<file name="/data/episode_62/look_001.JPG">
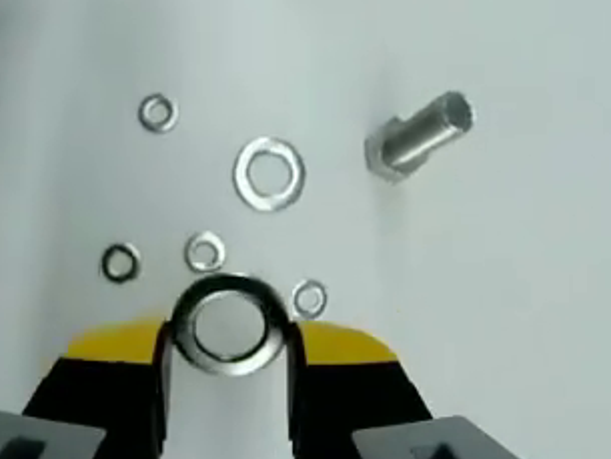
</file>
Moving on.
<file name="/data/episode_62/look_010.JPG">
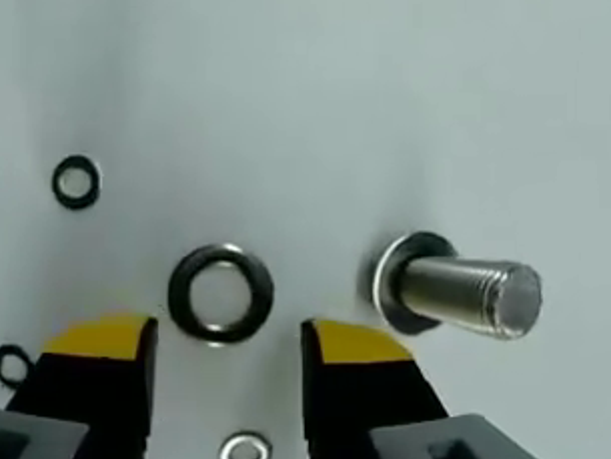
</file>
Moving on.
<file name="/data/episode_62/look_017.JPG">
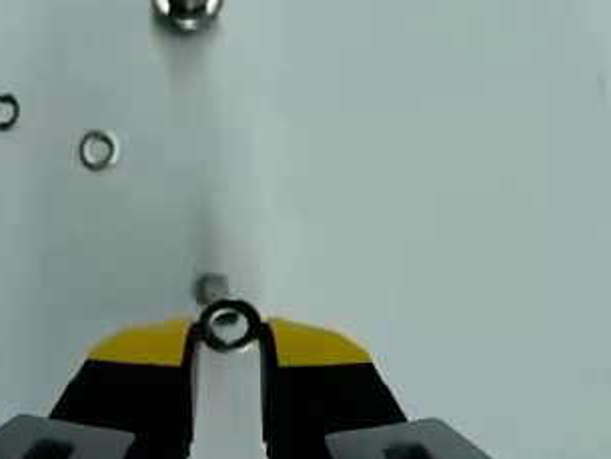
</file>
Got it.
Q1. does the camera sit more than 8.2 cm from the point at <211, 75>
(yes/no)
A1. yes

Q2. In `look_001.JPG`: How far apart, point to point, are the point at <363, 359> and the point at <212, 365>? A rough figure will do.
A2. Roughly 6 cm in a straight line.

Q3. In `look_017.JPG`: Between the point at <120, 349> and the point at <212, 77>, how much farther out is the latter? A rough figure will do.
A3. By about 11 cm.

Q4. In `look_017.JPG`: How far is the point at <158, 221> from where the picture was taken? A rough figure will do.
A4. It's about 19 cm away.

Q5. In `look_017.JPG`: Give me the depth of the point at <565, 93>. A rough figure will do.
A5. Somewhere near 28 cm.

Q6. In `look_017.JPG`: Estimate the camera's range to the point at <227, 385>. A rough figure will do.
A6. Roughly 20 cm from the viewpoint.

